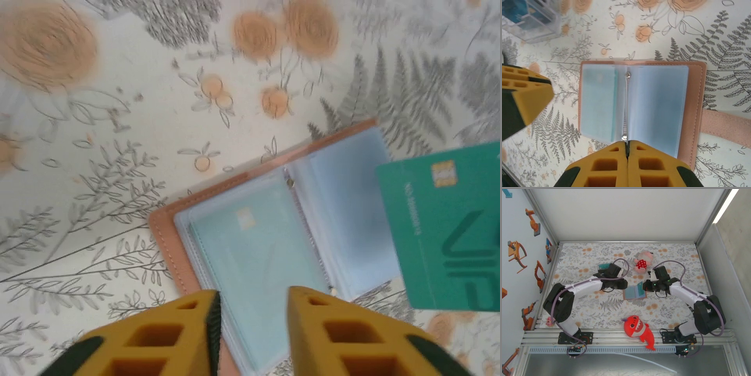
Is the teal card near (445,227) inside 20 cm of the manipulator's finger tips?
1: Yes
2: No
1: Yes
